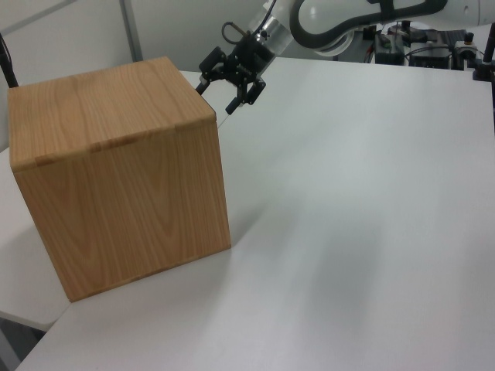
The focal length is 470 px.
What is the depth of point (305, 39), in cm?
82.5
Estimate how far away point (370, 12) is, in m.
0.79
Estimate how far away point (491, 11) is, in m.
0.79
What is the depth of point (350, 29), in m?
0.81
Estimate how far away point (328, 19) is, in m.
0.80
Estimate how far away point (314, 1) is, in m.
0.80
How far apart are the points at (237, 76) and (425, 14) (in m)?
0.38
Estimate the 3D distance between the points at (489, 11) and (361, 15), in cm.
21.6
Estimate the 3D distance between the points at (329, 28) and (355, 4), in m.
0.06
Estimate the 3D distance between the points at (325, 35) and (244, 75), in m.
0.23
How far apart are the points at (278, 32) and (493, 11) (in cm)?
37.3
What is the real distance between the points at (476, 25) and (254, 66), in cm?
40.8
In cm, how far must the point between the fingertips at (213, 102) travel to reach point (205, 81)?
6.2
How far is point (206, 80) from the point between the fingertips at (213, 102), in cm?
6.3
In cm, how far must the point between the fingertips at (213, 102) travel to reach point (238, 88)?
6.4
